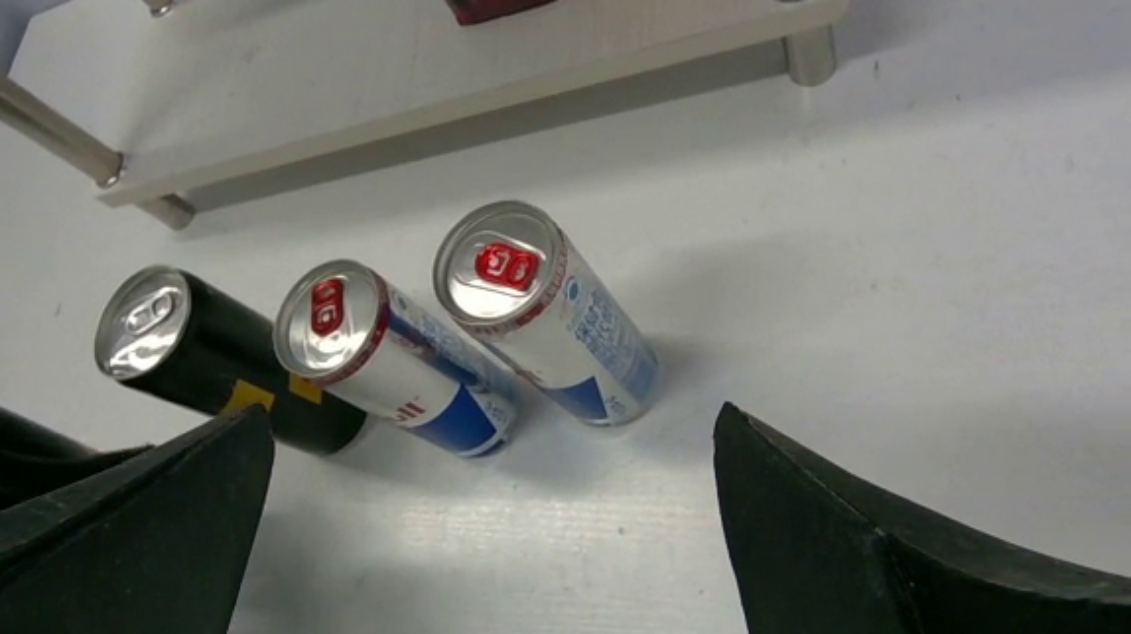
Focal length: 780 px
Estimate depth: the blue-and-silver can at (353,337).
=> approximately 11.8 in
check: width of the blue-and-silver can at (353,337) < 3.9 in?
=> yes
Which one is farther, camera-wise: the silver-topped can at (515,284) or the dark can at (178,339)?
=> the dark can
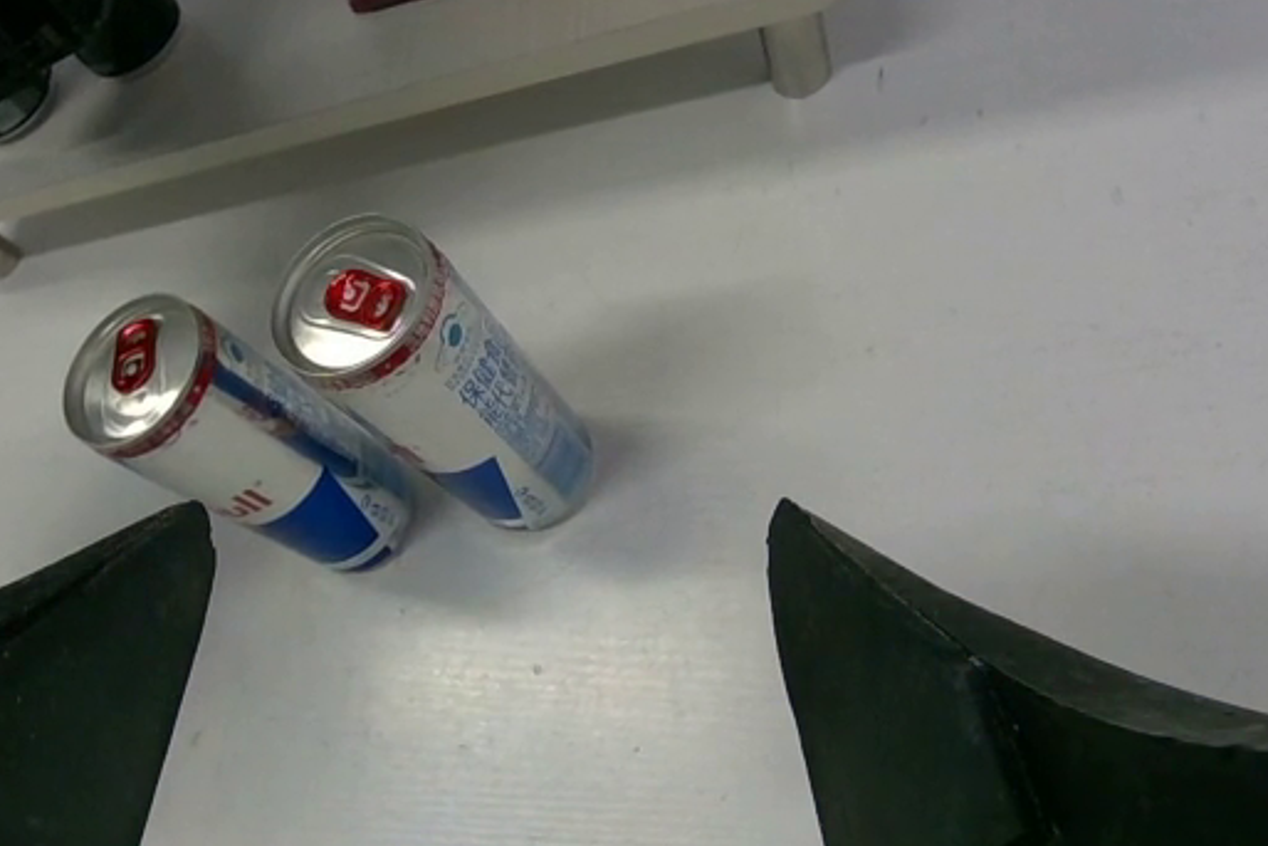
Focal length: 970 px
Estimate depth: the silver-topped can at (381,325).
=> approximately 10.1 in
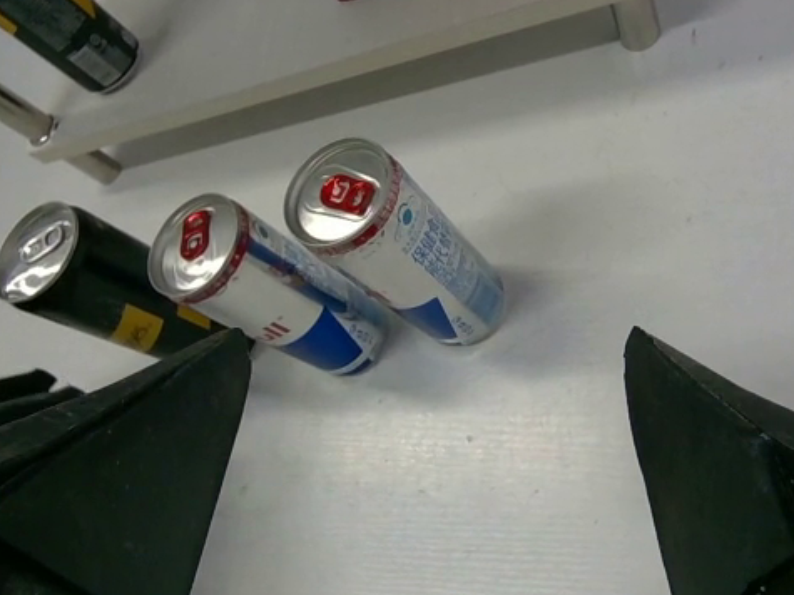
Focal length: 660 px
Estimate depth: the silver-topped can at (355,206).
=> approximately 10.3 in
